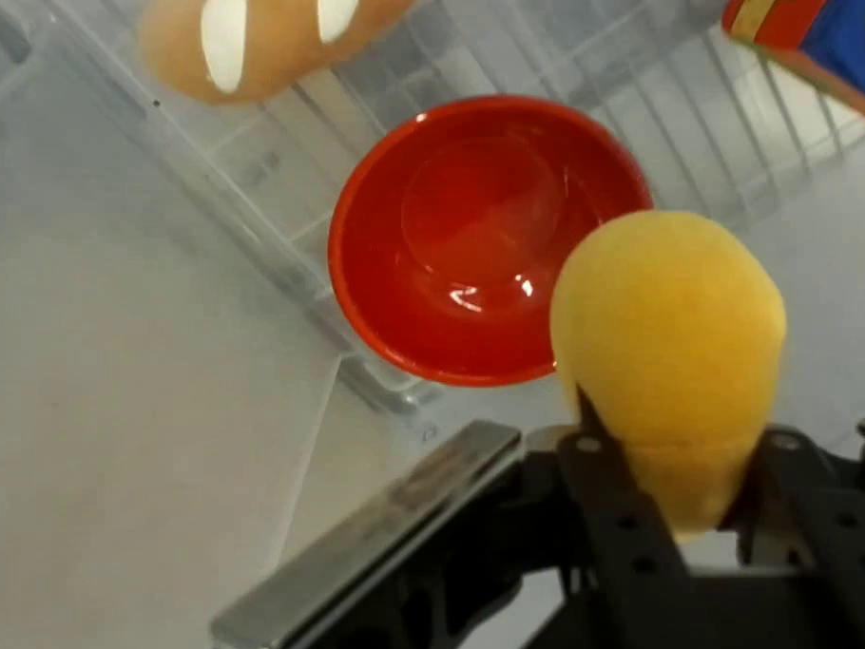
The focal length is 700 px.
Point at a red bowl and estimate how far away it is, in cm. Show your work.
Position in the image: (485, 238)
Edges: (396, 366), (553, 103)
Span in pixels = √((553 − 396)² + (366 − 103)²) = 306 px
Real span ≈ 15.2 cm
Distance = focal length × real span ÷ span in pixels = 700 × 15.2 ÷ 306 = 34.8 cm
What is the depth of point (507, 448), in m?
0.124
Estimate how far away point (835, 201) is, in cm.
41.1
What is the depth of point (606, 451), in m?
0.129
